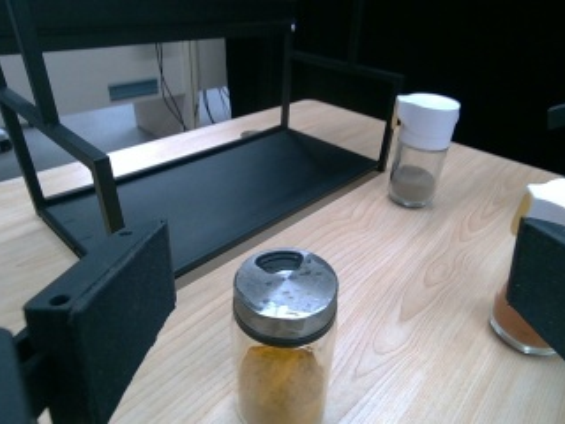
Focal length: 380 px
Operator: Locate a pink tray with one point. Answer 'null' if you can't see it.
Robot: null
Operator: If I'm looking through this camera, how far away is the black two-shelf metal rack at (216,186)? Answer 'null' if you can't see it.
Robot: approx. 49.8 cm
